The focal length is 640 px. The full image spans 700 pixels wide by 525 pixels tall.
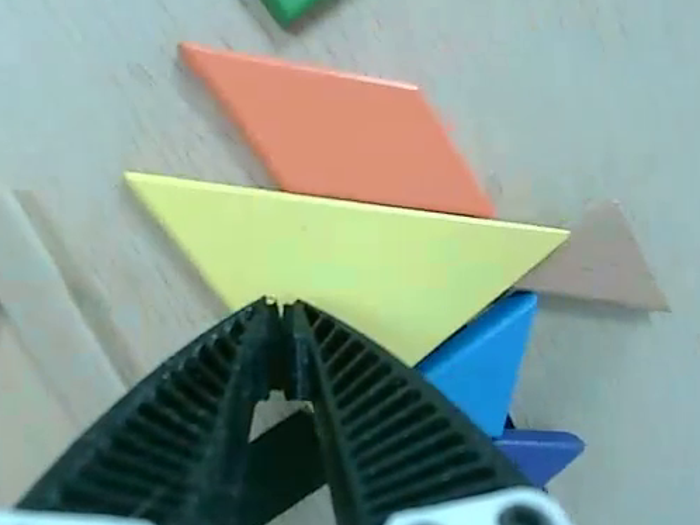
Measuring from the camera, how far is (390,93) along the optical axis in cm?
14.3

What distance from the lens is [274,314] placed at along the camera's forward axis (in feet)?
0.426

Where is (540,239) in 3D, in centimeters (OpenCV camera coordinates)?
(4.5, -0.5, 15.3)

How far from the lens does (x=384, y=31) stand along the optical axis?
0.472 ft

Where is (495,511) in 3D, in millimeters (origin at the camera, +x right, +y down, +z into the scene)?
(17, 30, 79)

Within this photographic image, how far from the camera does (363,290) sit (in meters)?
0.141

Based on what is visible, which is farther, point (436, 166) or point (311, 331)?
point (436, 166)

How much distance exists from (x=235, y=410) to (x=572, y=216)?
102 millimetres

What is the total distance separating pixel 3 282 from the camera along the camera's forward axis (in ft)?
0.412

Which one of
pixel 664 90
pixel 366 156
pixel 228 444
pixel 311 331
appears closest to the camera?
pixel 228 444

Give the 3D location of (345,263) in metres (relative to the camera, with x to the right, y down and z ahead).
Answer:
(-0.001, 0.000, 0.140)

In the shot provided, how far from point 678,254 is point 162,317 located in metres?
0.134

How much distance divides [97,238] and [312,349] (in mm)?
52

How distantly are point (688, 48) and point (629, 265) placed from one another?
5.8 centimetres

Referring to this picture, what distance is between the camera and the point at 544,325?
0.165m

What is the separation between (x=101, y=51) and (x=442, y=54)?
0.075 metres

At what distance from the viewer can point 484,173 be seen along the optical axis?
15.5 cm

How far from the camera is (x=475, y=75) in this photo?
0.497 ft

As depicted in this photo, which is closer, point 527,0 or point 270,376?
point 270,376

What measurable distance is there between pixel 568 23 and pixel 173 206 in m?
0.105

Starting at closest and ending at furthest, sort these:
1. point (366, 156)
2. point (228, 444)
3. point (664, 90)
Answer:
point (228, 444), point (366, 156), point (664, 90)

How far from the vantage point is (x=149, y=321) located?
0.443 feet

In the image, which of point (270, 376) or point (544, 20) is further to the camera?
point (544, 20)
